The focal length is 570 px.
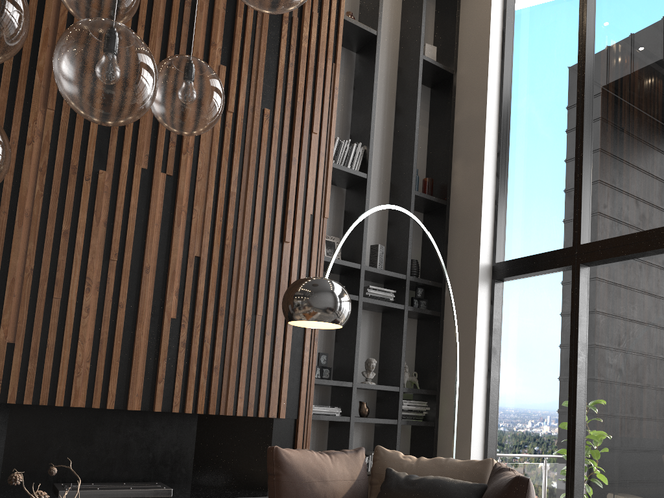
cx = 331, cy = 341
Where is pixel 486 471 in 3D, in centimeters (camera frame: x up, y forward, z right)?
(-74, 325, 88)

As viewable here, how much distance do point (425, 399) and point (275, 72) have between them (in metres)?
3.12

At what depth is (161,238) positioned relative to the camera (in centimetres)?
385

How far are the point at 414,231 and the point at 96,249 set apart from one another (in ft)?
10.4

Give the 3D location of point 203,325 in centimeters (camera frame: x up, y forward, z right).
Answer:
(11, 398, -90)

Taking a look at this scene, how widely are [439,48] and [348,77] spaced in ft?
3.99

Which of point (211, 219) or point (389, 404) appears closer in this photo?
point (211, 219)

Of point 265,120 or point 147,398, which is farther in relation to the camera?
point 265,120

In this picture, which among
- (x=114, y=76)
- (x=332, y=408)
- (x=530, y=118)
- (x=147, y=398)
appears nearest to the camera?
(x=114, y=76)

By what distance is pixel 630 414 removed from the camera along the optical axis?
13.3 ft

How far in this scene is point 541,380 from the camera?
472 centimetres

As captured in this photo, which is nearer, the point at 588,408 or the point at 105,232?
the point at 105,232

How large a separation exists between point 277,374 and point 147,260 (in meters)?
1.23

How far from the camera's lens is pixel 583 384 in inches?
172

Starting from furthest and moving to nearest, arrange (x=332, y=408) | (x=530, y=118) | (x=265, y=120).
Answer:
(x=530, y=118)
(x=332, y=408)
(x=265, y=120)

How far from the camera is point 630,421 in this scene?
4042 millimetres

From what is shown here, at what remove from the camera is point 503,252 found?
523cm

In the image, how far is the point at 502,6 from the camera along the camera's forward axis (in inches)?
215

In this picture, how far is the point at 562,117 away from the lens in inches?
191

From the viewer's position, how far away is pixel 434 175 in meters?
5.71

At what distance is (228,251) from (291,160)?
93 cm

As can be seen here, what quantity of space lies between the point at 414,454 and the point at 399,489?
236 cm

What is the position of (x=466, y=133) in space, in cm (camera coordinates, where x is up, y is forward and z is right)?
(200, 545, 129)
